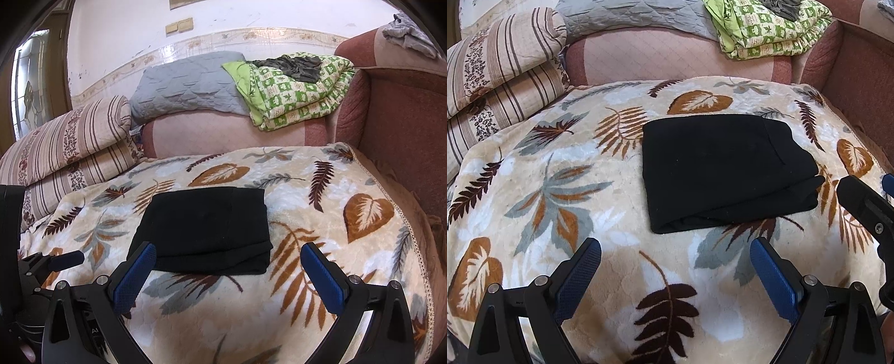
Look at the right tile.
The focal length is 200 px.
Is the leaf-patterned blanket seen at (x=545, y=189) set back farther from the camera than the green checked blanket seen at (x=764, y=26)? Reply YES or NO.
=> NO
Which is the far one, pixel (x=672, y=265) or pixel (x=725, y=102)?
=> pixel (x=725, y=102)
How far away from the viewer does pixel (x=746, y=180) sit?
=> approx. 197 mm
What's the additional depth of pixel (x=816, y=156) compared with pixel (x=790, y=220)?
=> approx. 70 mm
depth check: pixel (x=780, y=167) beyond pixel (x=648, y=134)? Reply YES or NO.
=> NO
